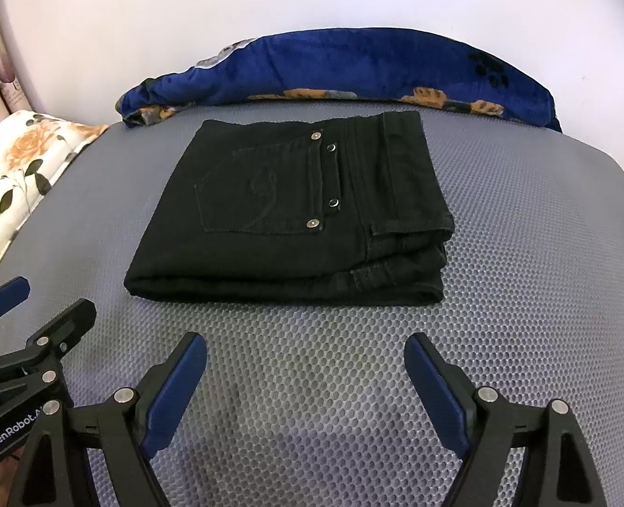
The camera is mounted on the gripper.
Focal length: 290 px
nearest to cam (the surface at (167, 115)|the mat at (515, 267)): mat at (515, 267)
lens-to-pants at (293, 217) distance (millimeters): 224
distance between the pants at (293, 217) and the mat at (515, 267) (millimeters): 201
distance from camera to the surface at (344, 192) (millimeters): 229
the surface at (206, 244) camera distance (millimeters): 219
